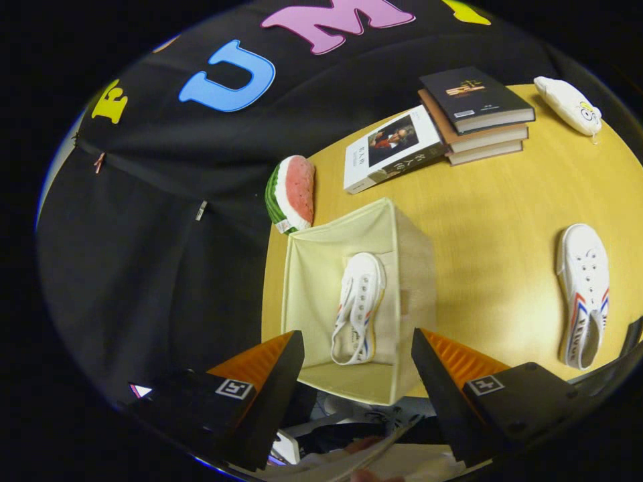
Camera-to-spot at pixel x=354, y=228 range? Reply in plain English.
It's about 32.4 cm away.
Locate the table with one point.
x=500, y=221
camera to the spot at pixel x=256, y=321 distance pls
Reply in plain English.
It's roughly 100.6 cm from the lens.
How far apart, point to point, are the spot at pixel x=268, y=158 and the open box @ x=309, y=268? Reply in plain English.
The distance is about 70.1 cm.
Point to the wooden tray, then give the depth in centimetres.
I can't find the wooden tray in this picture.
